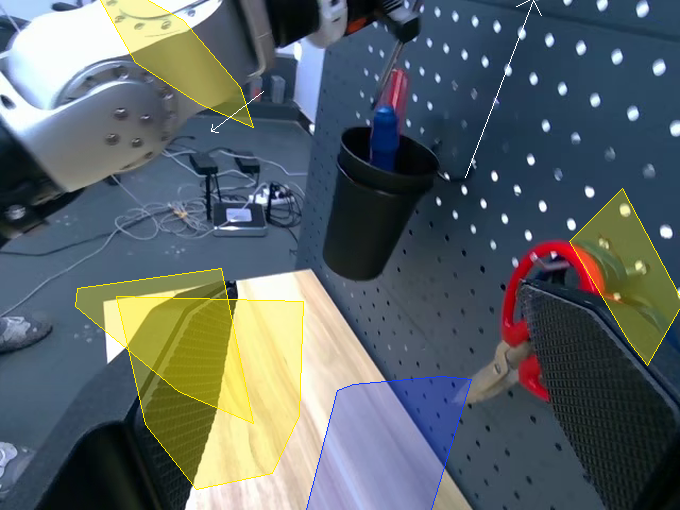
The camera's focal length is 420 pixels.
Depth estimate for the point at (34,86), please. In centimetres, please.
approximately 16.5 cm
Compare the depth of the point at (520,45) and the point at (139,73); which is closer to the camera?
the point at (139,73)
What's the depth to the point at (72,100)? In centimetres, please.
approximately 16.6 cm
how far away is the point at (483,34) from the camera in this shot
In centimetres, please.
approximately 28.6 cm
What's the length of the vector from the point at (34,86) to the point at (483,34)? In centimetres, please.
approximately 26.7 cm
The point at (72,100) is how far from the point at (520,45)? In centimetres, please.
approximately 25.2 cm
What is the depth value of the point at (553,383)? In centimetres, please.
approximately 9.1 cm
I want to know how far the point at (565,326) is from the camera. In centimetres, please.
approximately 8.6 cm
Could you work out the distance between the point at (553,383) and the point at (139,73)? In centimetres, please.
approximately 18.4 cm
